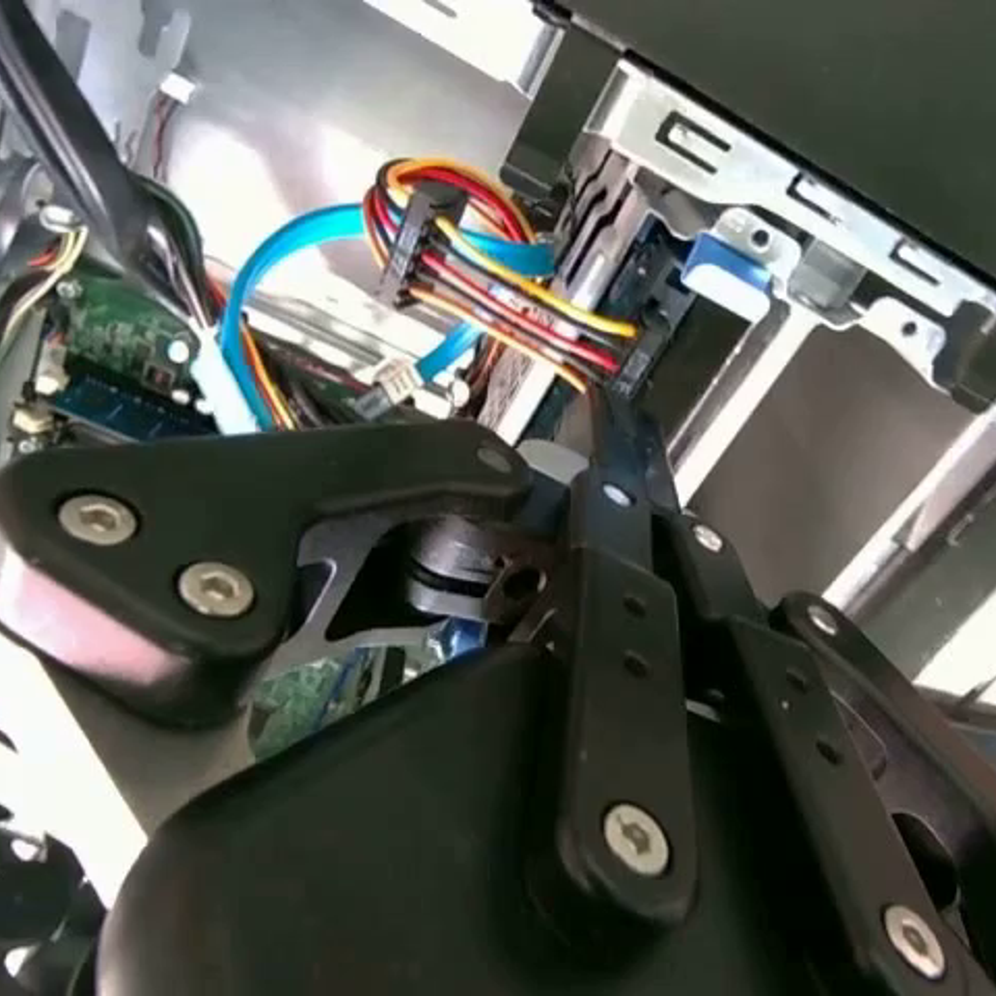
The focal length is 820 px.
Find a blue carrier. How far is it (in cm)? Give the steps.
Position in the image: (721, 258)
Edge pixels: (688, 254), (770, 303)
Apparent size = √((770 - 688)² + (303 - 254)²) = 96 px
True size ≈ 1.8 cm
Depth = focal length × true size / apparent size = 820 × 1.8 / 96 = 15.4 cm
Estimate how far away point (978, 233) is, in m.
0.136
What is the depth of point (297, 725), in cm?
40.9
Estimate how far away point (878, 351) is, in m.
0.239
